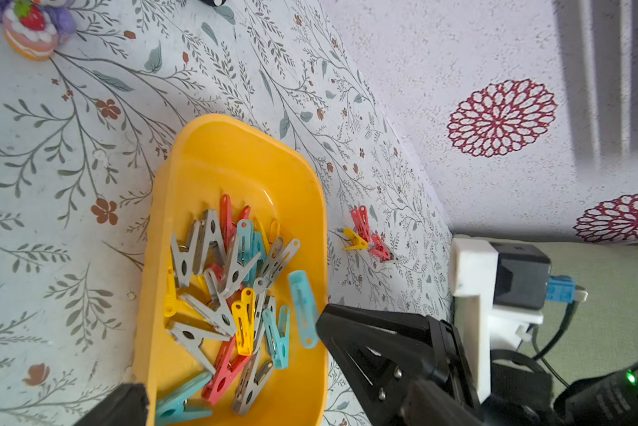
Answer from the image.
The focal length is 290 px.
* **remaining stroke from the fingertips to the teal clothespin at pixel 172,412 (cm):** 7.6
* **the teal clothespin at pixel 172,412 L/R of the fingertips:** left
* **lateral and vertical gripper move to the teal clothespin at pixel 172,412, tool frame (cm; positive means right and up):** [-8.3, -12.2]
